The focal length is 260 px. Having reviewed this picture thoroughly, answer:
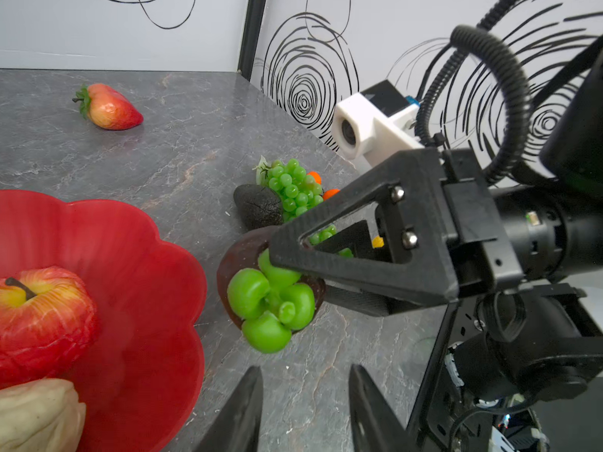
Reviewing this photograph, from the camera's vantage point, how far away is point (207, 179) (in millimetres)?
399

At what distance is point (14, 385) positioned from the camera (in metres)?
0.166

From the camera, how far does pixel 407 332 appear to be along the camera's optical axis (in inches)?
13.50

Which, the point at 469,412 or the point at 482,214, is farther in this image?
the point at 469,412

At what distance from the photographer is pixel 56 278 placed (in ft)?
0.600

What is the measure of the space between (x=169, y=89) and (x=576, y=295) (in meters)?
0.681

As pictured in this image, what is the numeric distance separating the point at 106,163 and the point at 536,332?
1.701 feet

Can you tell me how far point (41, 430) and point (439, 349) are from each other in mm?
386

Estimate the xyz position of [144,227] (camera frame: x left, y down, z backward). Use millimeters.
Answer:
(153, 1, -255)

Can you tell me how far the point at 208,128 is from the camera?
1.609ft

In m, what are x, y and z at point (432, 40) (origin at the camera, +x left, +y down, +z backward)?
(-0.243, -0.321, -0.475)

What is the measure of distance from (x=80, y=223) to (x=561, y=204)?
0.368m

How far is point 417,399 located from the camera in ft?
0.939

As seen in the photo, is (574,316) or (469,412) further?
(469,412)

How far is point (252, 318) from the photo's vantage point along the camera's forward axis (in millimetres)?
122

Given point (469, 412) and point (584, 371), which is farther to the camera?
point (469, 412)

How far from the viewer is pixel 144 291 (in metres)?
0.247

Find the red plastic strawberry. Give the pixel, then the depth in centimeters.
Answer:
(114, 107), 37.1 centimeters
